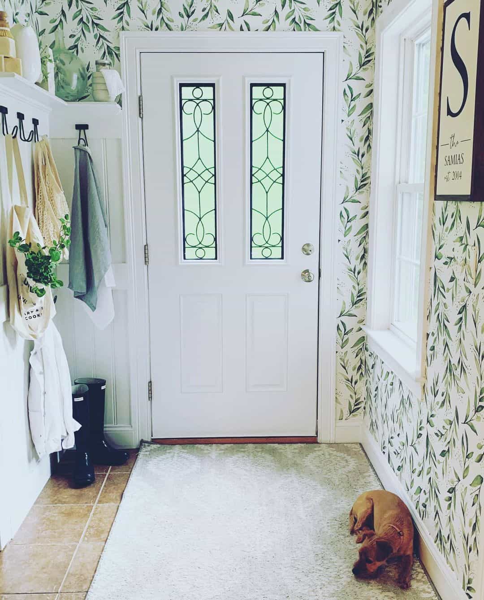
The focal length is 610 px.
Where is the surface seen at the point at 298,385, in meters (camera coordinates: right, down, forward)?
(0.30, 0.46, 3.29)

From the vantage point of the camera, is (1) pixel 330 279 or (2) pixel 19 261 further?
(1) pixel 330 279

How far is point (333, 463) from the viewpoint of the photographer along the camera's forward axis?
10.0 ft

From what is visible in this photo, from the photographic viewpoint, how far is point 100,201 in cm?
299

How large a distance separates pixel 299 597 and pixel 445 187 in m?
1.44

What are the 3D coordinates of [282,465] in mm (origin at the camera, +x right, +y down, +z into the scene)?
(199, 822, 3045)

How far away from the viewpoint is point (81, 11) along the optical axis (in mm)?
2924

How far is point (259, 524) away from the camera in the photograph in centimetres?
253

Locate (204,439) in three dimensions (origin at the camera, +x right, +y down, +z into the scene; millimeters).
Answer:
(-203, 754, 3324)

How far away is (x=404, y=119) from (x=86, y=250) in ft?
5.33

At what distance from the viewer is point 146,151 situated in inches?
120

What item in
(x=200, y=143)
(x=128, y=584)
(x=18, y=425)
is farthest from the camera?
(x=200, y=143)

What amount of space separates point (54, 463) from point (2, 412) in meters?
0.78

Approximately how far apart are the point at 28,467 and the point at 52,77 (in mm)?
1706

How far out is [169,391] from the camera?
328cm

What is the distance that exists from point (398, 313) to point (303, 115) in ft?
3.53

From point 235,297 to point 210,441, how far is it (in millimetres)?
792

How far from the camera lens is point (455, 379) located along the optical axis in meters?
1.94

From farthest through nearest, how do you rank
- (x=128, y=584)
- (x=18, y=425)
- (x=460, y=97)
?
1. (x=18, y=425)
2. (x=128, y=584)
3. (x=460, y=97)

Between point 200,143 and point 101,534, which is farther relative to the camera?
point 200,143

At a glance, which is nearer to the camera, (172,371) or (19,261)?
(19,261)

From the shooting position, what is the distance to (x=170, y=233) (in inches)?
123

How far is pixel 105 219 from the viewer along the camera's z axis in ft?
10.0
